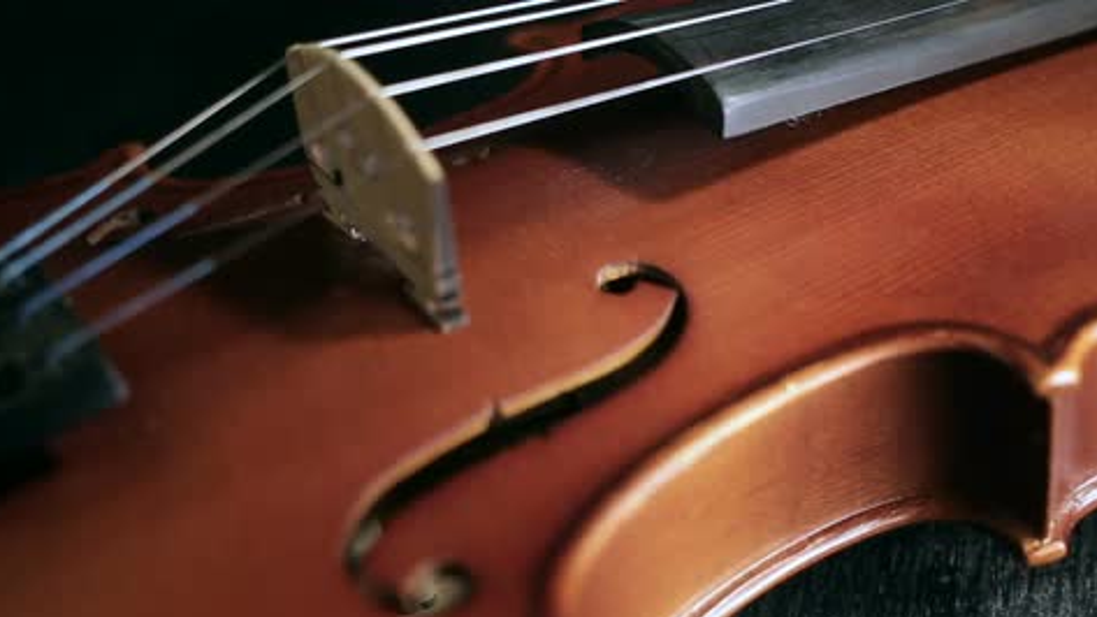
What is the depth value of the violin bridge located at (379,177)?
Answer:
The depth is 0.231 m.
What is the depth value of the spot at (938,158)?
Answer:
The depth is 0.263 m.
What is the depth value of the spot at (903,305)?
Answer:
The depth is 0.242 m.
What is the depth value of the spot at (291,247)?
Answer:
The depth is 0.247 m.
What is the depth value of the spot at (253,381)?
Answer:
The depth is 0.228 m.
